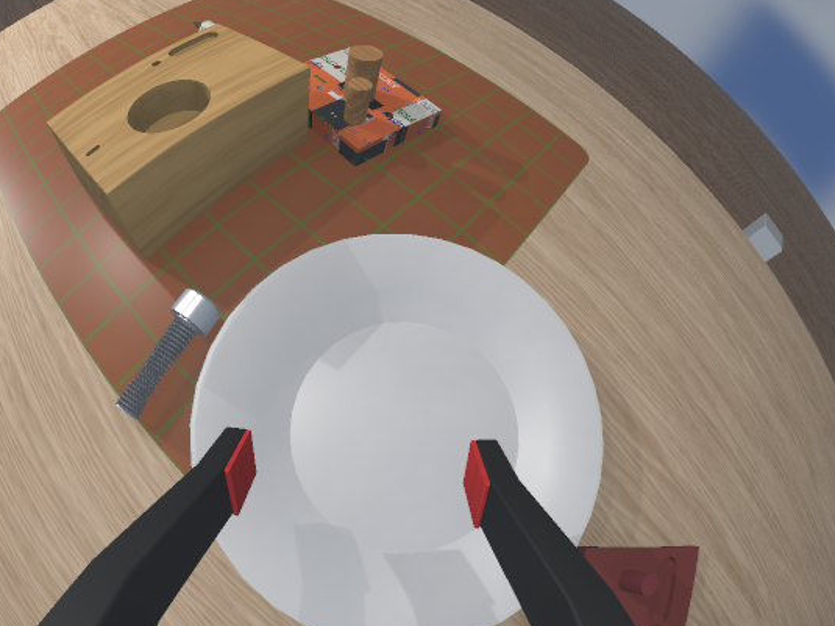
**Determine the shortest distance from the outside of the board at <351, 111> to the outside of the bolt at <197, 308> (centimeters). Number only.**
14.3

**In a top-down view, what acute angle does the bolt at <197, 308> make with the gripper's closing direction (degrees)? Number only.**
63

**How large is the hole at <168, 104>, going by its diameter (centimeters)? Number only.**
5.2

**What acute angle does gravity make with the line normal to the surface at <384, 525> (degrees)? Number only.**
0

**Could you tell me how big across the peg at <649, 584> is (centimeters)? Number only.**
1.4

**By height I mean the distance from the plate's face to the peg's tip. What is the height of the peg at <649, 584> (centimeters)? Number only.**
2.2

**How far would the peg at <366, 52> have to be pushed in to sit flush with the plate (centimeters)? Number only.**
4.0

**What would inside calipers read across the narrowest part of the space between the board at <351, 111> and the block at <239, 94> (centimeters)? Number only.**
1.0

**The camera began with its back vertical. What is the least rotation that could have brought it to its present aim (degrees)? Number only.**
62

